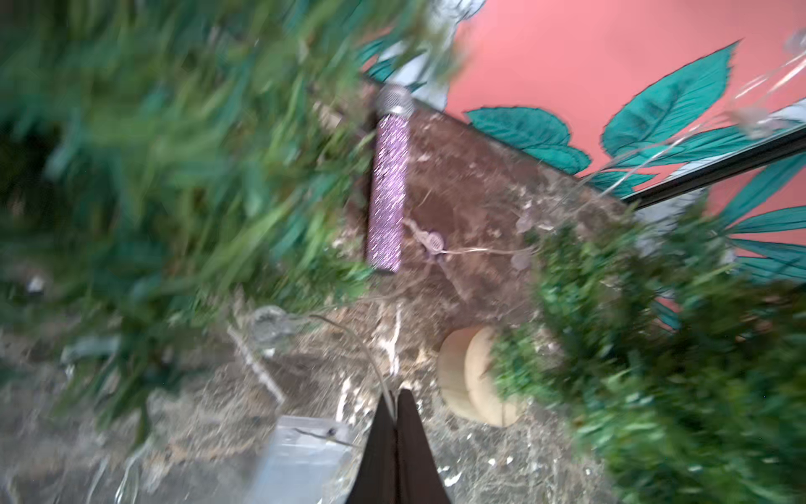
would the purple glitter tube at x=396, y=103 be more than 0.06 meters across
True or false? False
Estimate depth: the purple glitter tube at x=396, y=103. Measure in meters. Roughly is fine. 0.36
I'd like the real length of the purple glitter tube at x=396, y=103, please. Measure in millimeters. 229
